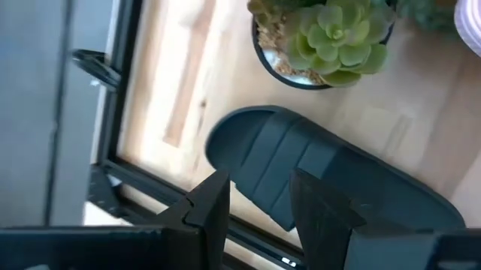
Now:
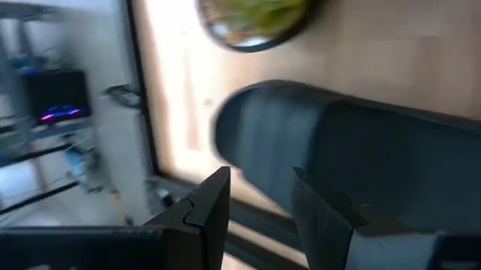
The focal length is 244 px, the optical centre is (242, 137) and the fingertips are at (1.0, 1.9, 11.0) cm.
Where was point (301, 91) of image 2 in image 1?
[314, 128]
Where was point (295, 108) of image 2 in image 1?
[311, 141]
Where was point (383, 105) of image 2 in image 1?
[368, 155]
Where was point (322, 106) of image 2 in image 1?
[336, 148]
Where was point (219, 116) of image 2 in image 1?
[222, 124]
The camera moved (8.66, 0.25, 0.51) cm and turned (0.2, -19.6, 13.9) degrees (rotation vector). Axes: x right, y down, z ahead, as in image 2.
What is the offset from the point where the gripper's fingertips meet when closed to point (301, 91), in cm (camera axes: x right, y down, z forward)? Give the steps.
Same point in image 1: (314, 128)
Lens distortion: small
Without the rotation = (314, 128) rotated by (-0.2, 19.6, -13.9) degrees = (413, 96)
Parallax in x = 413 - 301 = 112 px
Pixels from centre = 413 - 242 = 171 px
Depth = (focal length * move right - pixels from centre * move ahead) / parallax = (244 * 8.66 - 171 * 0.51) / 112 = (2113.04 - 87.21) / 112 = 2025.83 / 112 = 18.1 cm
Right of the camera = (x - centre x) * depth / focal length = (301 - 242) * 18.1 / 244 = 4.4 cm
Down from the camera = (y - centre y) * depth / focal length = (91 - 137) * 18.1 / 244 = -3.4 cm
From the fingertips = (right, down, depth) - fingertips = (4.4, -3.4, 18.1) - (1.0, 1.9, 11.0) = (3.4, -5.3, 7.1) cm
If I closed now, would that point be between the fingertips? no
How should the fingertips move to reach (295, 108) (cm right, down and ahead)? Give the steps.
Same point in image 1: (311, 141)
Lens distortion: small
Without the rotation = (311, 141) rotated by (-0.2, 19.6, -13.9) degrees = (413, 112)
Parallax in x = 413 - 295 = 118 px
Pixels from centre = 413 - 242 = 171 px
Depth = (focal length * move right - pixels from centre * move ahead) / parallax = (244 * 8.66 - 171 * 0.51) / 118 = (2113.04 - 87.21) / 118 = 2025.83 / 118 = 17.2 cm
Right of the camera = (x - centre x) * depth / focal length = (295 - 242) * 17.2 / 244 = 3.7 cm
Down from the camera = (y - centre y) * depth / focal length = (108 - 137) * 17.2 / 244 = -2.0 cm
From the fingertips = (right, down, depth) - fingertips = (3.7, -2.0, 17.2) - (1.0, 1.9, 11.0) = (2.7, -3.9, 6.2) cm
If I closed now, would that point be between the fingertips? no
